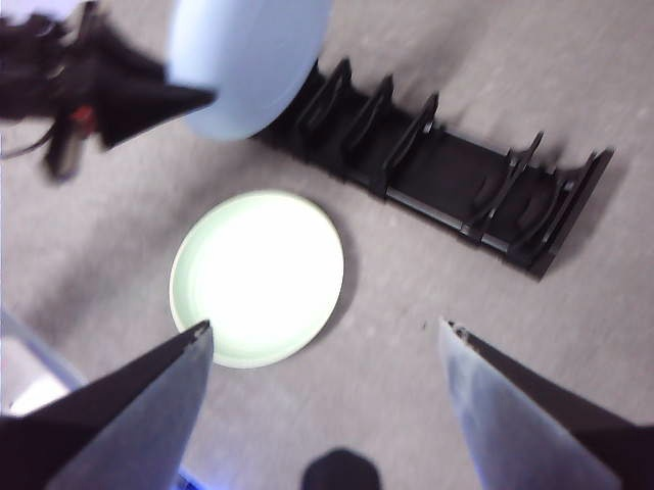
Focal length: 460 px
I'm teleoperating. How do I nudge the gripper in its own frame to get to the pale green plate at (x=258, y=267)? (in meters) 0.089 m left, 0.148 m down, 0.374 m forward.
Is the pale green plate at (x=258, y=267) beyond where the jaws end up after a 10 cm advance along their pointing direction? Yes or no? Yes.
